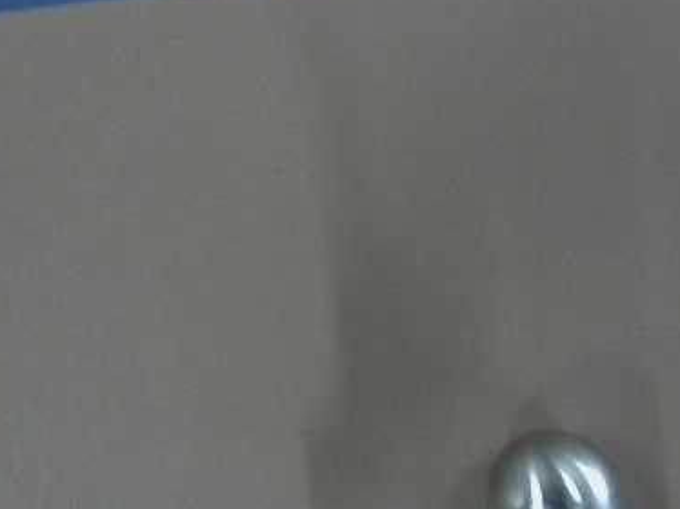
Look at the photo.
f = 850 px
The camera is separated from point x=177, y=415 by 17.1 cm.
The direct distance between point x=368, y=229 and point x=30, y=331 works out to 6.8 cm.
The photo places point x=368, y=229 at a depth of 16.3 cm.
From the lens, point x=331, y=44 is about 15.7 cm away.
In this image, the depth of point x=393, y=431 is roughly 17.1 cm.
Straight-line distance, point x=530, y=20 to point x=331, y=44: 3.7 cm.
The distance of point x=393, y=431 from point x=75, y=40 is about 9.7 cm.
